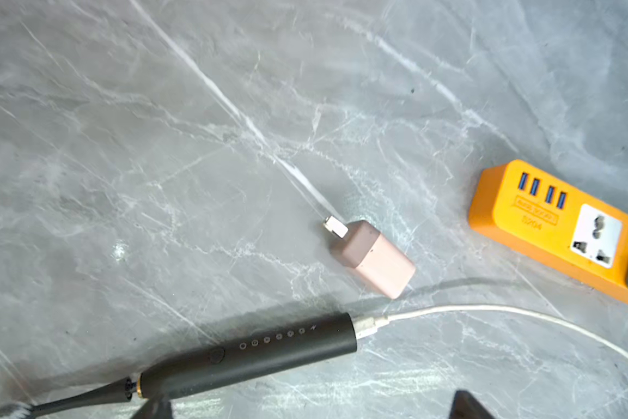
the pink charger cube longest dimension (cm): 6.9
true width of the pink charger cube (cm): 2.8
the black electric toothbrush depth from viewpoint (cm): 22.8
